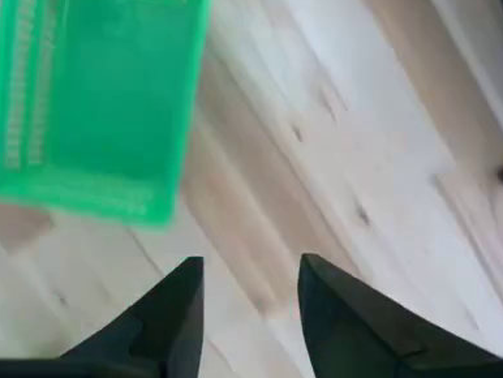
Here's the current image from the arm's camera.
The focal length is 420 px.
<question>What's the spacing between the jaw tips and the green basket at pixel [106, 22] in millimetres?</question>
<answer>231</answer>
